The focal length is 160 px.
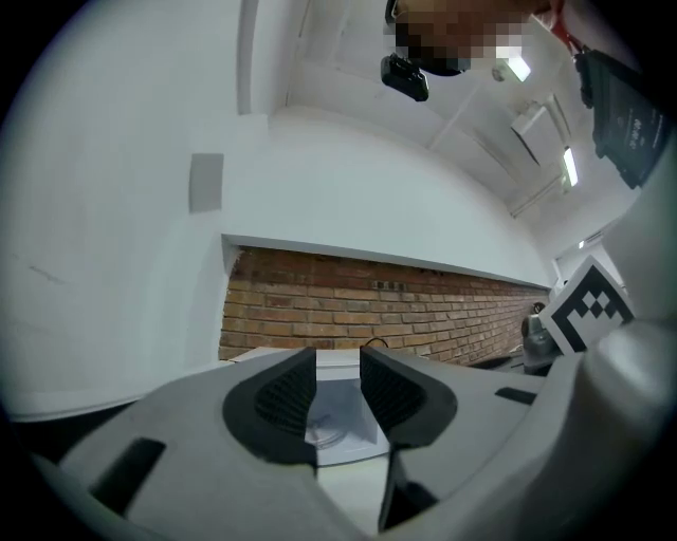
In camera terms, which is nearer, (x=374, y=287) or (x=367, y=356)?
(x=367, y=356)

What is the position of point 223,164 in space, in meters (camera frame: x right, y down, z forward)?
(-0.423, -0.388, 0.449)

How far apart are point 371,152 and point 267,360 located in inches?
55.36

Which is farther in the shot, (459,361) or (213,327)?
(459,361)

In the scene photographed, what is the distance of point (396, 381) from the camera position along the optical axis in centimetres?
7.2

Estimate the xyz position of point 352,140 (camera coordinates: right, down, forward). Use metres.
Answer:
(0.114, -1.048, 1.078)

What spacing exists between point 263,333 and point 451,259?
41.99 inches

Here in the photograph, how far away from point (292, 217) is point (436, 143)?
2.114 m

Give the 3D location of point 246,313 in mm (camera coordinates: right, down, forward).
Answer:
(-377, 182, 592)

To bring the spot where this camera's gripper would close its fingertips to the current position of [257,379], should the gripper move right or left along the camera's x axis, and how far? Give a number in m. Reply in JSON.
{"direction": "left", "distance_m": 0.047}

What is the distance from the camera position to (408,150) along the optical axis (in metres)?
1.328

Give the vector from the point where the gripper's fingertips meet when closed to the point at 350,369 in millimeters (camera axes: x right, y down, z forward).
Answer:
(17, 153, 186)

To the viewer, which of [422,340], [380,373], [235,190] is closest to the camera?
[380,373]

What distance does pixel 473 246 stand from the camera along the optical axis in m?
0.998

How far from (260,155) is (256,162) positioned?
7.0 cm

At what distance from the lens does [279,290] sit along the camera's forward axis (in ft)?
2.194

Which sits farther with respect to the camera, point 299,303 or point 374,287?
point 374,287

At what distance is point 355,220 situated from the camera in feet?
2.416

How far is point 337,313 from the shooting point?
2.297 ft

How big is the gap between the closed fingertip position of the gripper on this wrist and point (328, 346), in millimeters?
592

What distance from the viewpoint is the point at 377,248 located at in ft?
2.326

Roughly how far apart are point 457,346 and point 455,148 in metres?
2.325

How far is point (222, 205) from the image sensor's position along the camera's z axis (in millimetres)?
513

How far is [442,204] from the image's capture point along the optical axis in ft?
3.497

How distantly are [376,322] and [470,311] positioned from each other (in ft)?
2.644

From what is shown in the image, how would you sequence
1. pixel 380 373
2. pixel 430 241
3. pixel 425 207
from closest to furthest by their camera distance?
pixel 380 373 → pixel 430 241 → pixel 425 207

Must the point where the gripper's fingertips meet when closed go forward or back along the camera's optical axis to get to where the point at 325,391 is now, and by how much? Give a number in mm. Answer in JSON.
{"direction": "forward", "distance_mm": 362}
